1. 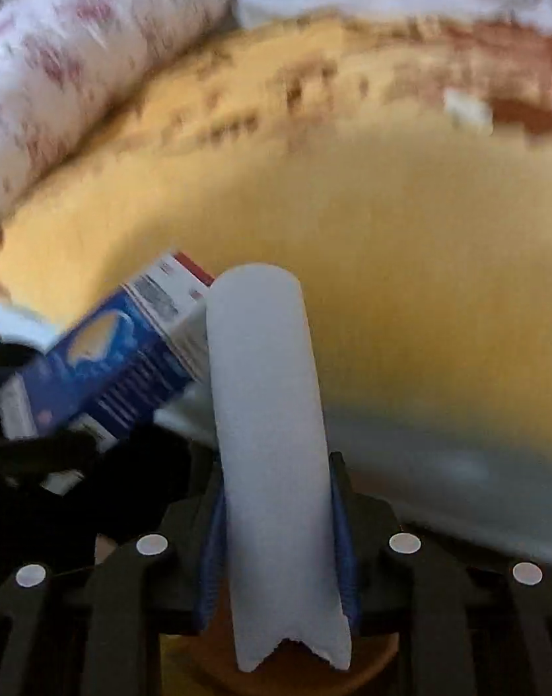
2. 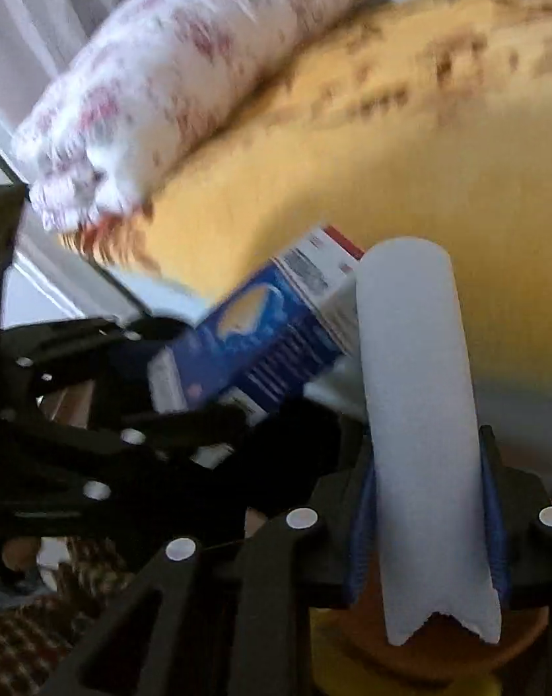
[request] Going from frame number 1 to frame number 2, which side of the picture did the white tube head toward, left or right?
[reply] right
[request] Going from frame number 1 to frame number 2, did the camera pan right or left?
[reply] left
